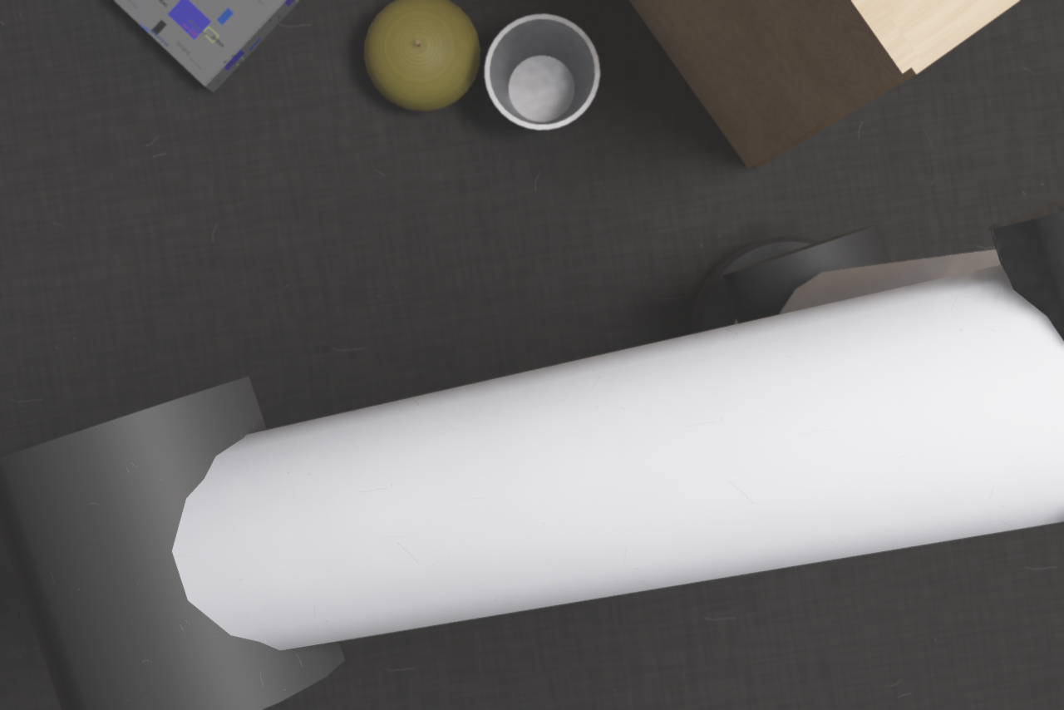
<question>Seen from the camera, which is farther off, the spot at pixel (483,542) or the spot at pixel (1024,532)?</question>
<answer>the spot at pixel (1024,532)</answer>
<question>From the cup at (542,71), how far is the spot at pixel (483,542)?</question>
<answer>28.3 inches</answer>
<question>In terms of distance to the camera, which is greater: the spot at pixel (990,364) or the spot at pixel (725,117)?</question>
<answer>the spot at pixel (725,117)</answer>
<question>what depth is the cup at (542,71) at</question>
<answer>46.3 inches</answer>
